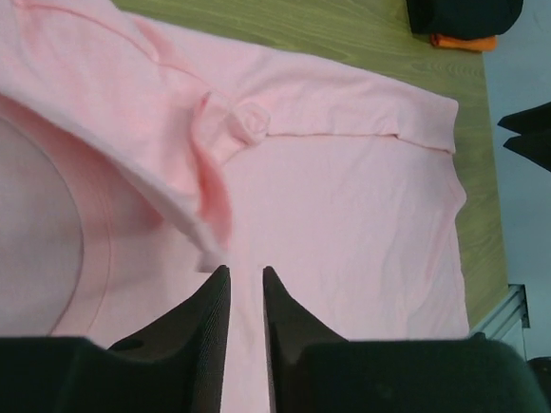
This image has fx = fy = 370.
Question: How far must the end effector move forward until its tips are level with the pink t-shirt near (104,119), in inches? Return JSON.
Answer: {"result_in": 4.0}

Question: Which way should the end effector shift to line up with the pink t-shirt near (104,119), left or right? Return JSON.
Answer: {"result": "left"}

